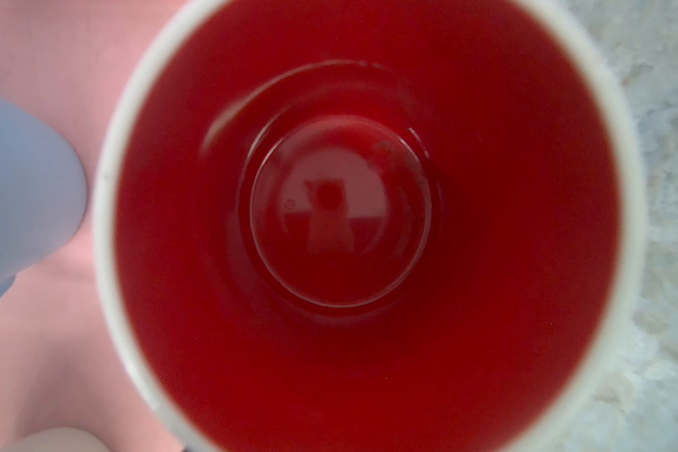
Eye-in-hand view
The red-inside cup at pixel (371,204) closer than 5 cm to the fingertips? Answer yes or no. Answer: no
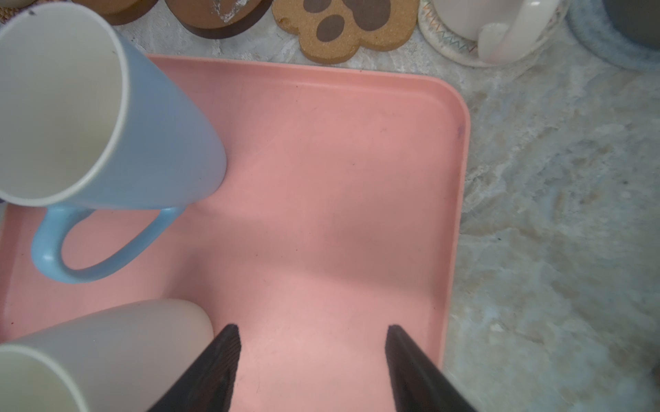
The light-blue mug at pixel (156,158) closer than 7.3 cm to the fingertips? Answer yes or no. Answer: no
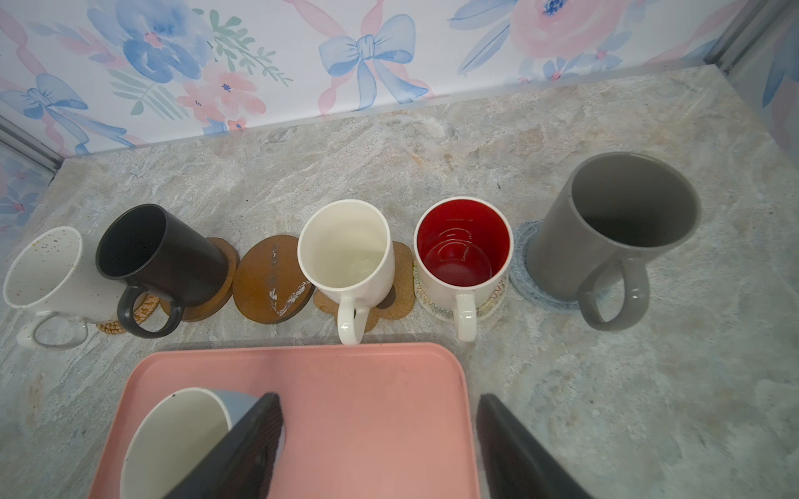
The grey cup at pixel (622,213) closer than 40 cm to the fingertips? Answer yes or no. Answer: yes
